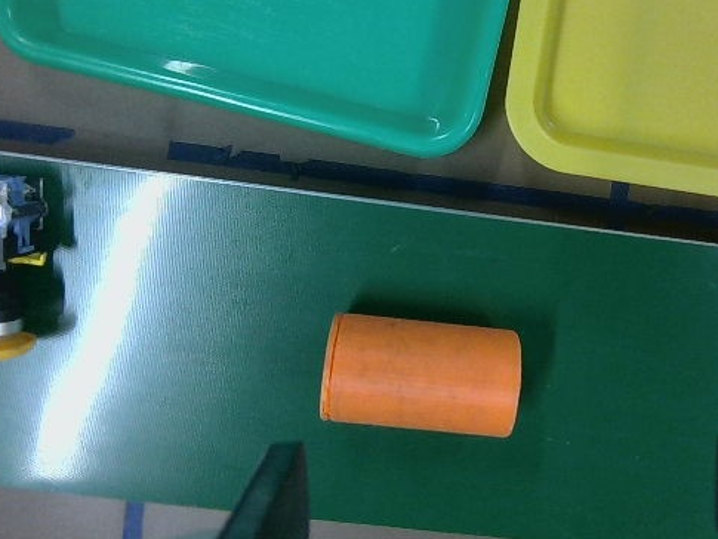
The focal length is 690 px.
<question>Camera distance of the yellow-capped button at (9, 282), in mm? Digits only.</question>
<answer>294</answer>
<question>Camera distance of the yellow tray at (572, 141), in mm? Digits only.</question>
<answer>363</answer>
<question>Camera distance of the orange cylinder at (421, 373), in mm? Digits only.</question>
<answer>283</answer>
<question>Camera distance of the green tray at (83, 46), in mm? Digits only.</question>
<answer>349</answer>
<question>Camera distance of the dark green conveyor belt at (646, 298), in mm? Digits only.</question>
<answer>320</answer>
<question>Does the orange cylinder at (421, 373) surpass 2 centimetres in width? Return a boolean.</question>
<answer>True</answer>
